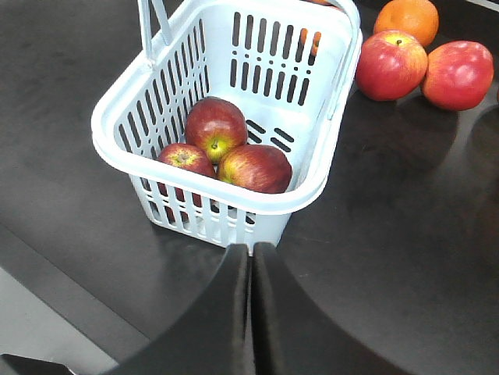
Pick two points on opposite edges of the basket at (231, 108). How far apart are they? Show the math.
Physical size ~ 18.9 cm
Edges: (117, 79), (337, 136)
Apparent size = sqrt((337 - 117)**2 + (136 - 79)**2) = 227 px
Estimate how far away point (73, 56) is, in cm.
56.7
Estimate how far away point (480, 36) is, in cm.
63.3
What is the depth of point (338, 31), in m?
0.414
